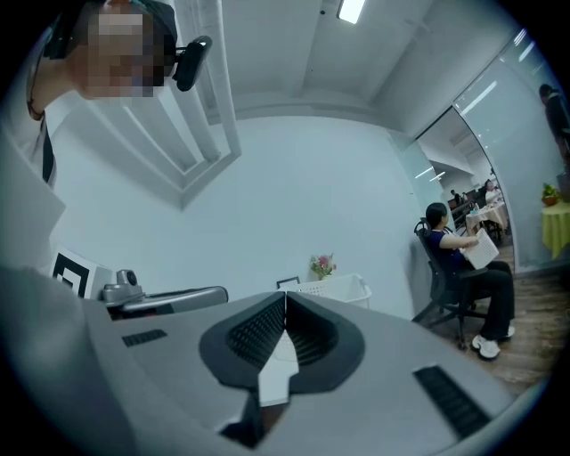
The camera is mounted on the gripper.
Estimate the distance between the camera and the point at (182, 237). Answer: It's roughly 31.8 in from the lens.
By what amount is the point at (301, 104) deeper than the point at (305, 185)? Answer: 19.4 in.
Between the point at (319, 108) and the point at (298, 157), what's the distance? Answer: Looks like 49.7 in.
At what distance from the camera does the point at (300, 165) appear? Answer: About 42.0 in from the camera.
I want to know how far the point at (298, 157) is from the camera. Answer: Close to 42.7 in.
The point at (283, 157) closer than the point at (319, 108)? Yes or no? Answer: Yes.
Can you estimate how far the point at (301, 104) is from the point at (305, 185)? Answer: Looks like 58.4 in.
